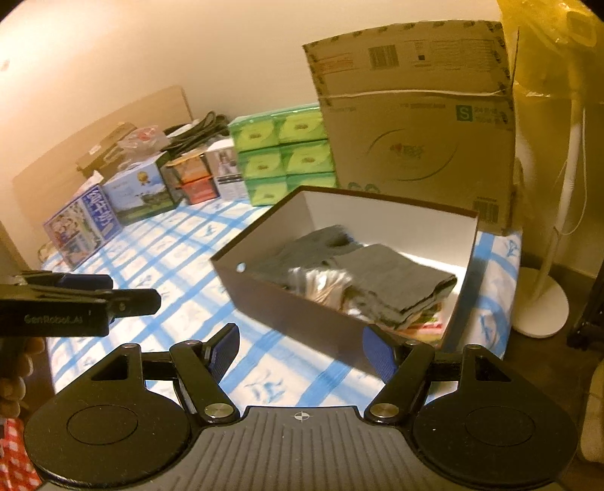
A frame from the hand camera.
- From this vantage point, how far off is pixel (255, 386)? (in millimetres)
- Roughly 363 mm.
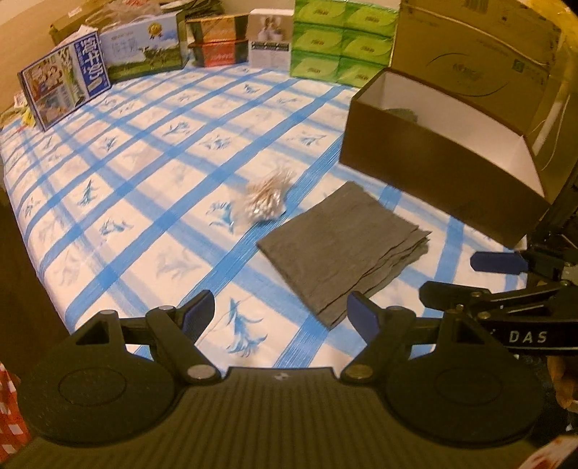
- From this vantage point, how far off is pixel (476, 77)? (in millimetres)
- Roughly 435 mm.
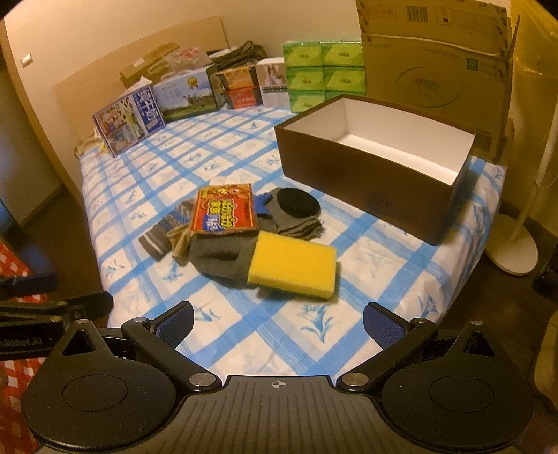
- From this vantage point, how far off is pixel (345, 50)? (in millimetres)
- Roughly 590 mm.
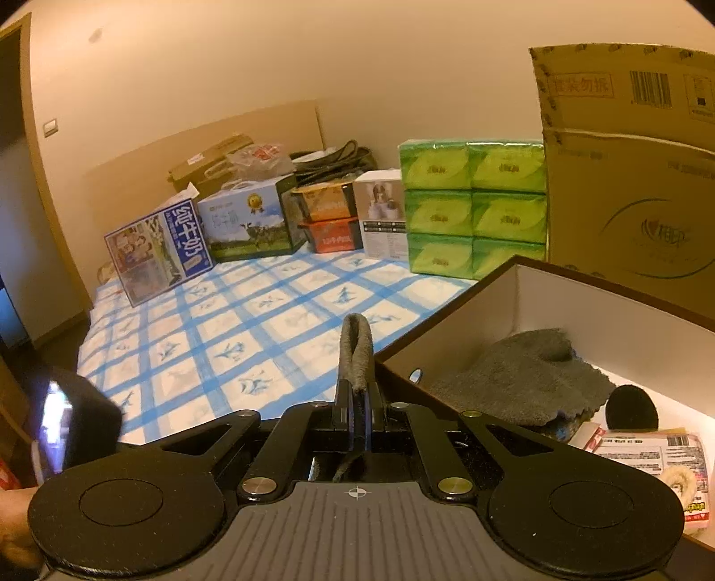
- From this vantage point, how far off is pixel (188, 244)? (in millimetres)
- Roughly 858 mm.
